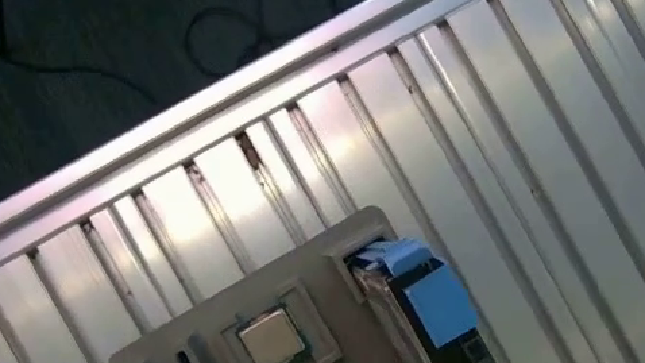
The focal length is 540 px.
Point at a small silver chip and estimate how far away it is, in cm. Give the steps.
Position in the image: (270, 339)
Edge pixels: (249, 354), (295, 328)
Span in pixels = √((295 - 249)² + (354 - 328)²) = 53 px
Real span ≈ 3.3 cm
Depth = focal length × real span / span in pixels = 540 × 3.3 / 53 = 33.6 cm
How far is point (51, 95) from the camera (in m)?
1.196
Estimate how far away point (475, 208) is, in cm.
36.9
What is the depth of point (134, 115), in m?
1.203
